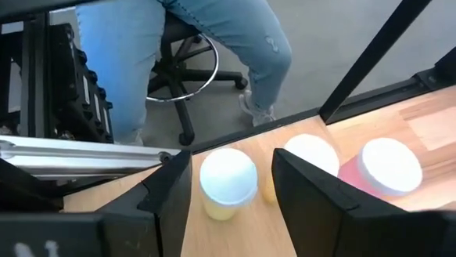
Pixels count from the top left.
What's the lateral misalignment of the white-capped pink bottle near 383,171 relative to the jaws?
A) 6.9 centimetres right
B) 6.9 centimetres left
A) 6.9 centimetres right

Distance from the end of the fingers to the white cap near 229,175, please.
0.7 centimetres.

